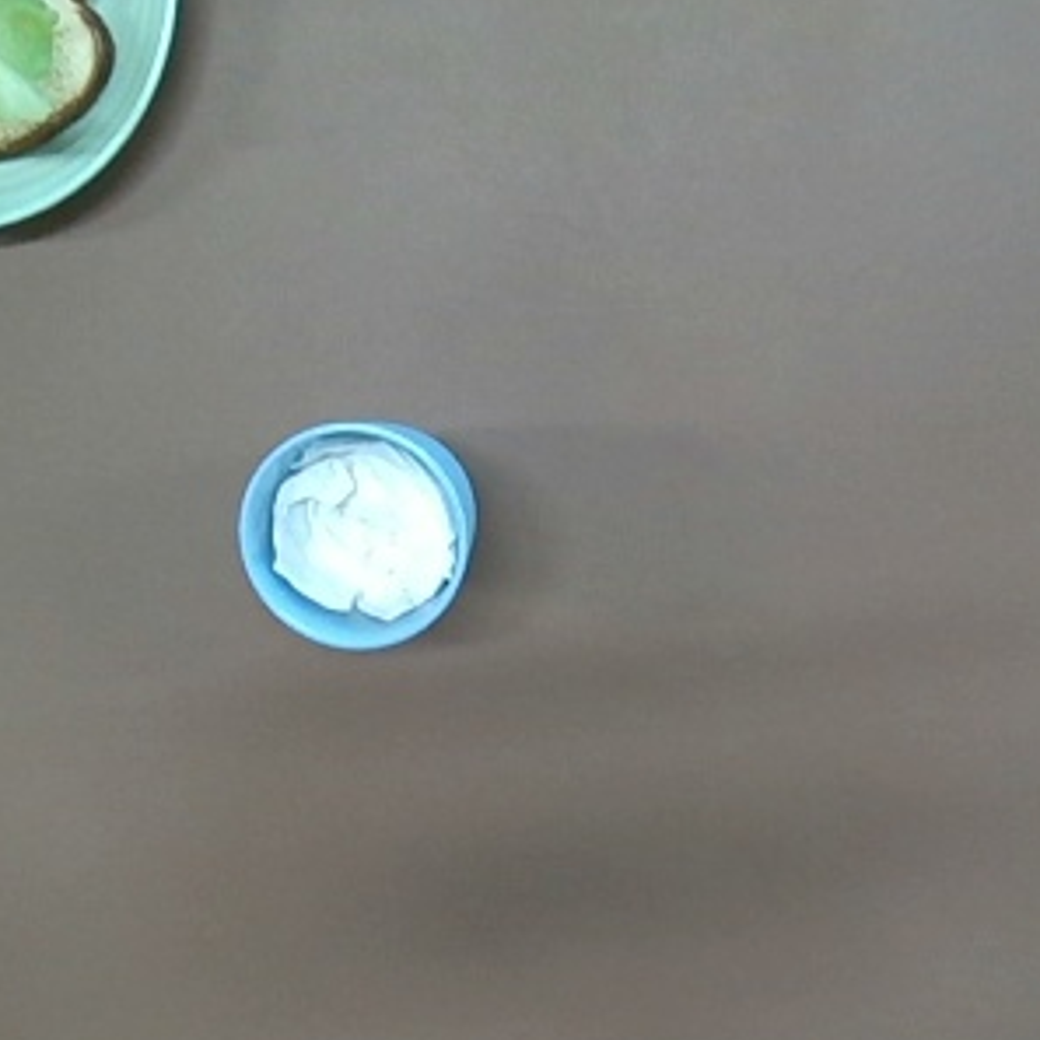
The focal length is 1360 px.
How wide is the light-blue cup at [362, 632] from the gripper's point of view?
8.1 centimeters
